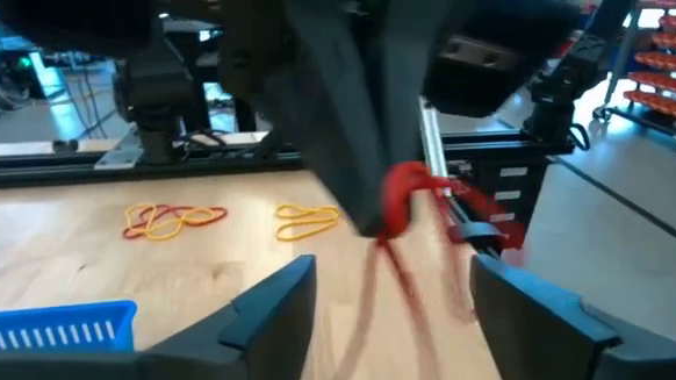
Along the gripper's axis, how far is the blue basket seen at (90, 327) ahead of the jaws in cm? 10.2 cm
Determine whether the blue basket seen at (90, 327) is positioned to the right of the gripper in the frame. Yes or no? no
how far is the blue basket seen at (90, 327) off the gripper line vertically in the hand cam
Measure in cm. 9.5 cm down
